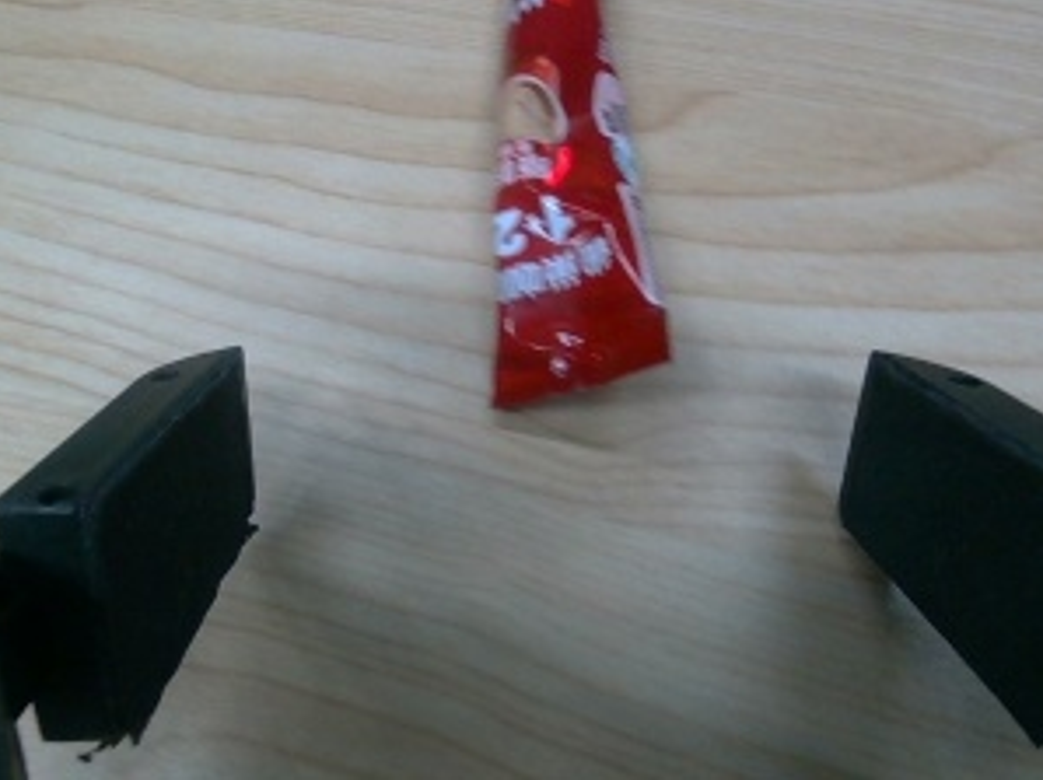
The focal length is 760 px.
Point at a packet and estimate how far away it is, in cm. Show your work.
Location: (572, 239)
Opposite edges: (498, 174), (638, 174)
Size in pixels = 638 − 498 = 140 px
Real size ≈ 2.2 cm
Distance from the camera = focal length × real size / size in pixels = 760 × 2.2 / 140 = 11.9 cm
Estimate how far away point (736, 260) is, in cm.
12.2
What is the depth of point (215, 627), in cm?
9.9
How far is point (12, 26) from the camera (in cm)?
16.1
